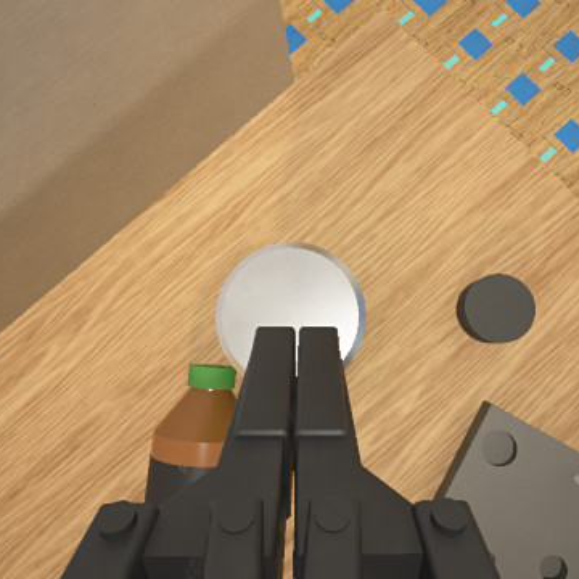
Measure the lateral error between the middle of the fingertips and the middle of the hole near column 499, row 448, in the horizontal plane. 129mm
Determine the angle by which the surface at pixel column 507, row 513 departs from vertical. 90 deg
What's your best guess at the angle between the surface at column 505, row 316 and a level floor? 0 deg
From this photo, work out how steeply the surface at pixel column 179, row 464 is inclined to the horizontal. 8 deg
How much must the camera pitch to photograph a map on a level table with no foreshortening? 10 deg
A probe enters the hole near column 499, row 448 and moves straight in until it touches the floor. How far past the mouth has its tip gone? 7mm
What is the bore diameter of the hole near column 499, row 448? 23mm
